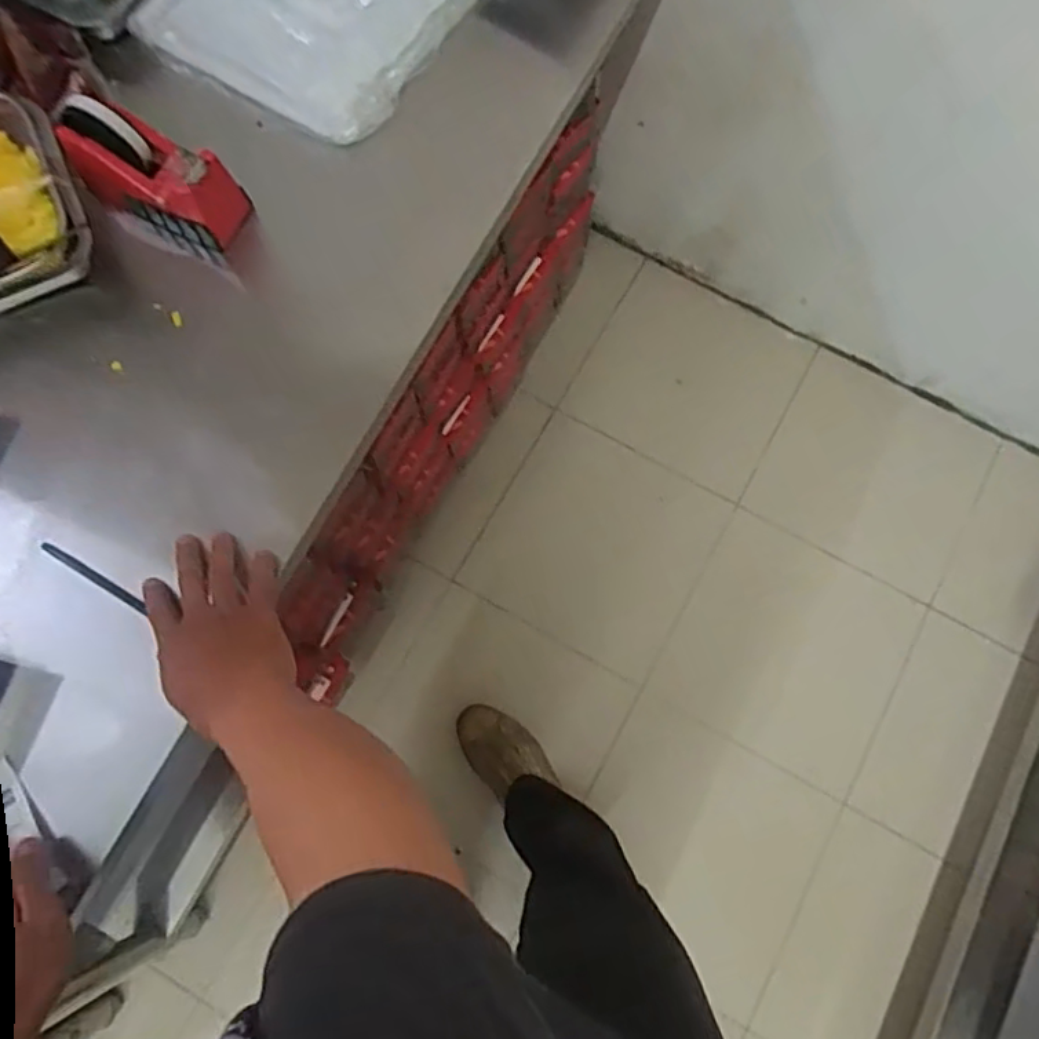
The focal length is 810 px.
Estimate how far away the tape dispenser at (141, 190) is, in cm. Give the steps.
Opposite edges: (54, 122), (249, 221)
Physical size: about 21.0 cm
Apparent size = sqrt((249 - 54)^2 + (221 - 122)^2) = 219 px
Depth = focal length * physical size / apparent size = 810 * 21.0 / 219 = 77.7 cm
